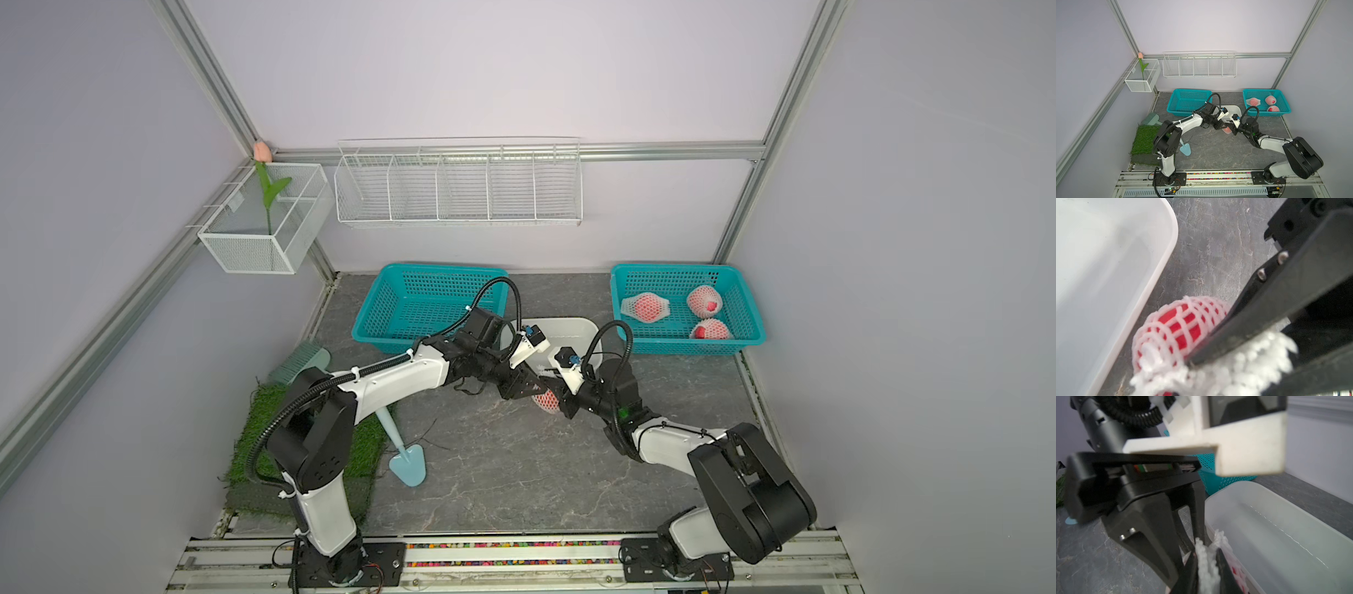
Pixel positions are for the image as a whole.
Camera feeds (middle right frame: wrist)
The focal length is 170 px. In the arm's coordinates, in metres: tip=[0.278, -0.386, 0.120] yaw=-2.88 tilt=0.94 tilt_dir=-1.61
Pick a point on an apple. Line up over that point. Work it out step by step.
Apple: at (1182, 330)
Spot straight below the gripper: (1170, 384)
Gap right in the picture ≈ -0.019 m, after correcting for the viewing angle (in raw pixels, the point is right of the landing spot)
Gap up in the picture ≈ 0.028 m
Picture right, in the arm's axes = (cos(yaw), sin(yaw)) = (cos(-2.88), sin(-2.88)) = (-0.966, -0.259)
Picture up, in the arm's axes = (-sin(yaw), cos(yaw)) = (0.259, -0.966)
Move = gap right × picture right + gap up × picture up = -0.019 × (-0.966, -0.259) + 0.028 × (0.259, -0.966) = (0.026, -0.022) m
Target = tip + move = (0.278, -0.386) + (0.026, -0.022) = (0.304, -0.408) m
Length of the move = √(0.026² + (-0.022)²) = 0.034 m
Lined up before the move (within 0.02 m)? 0.034 ≥ 0.02, so no
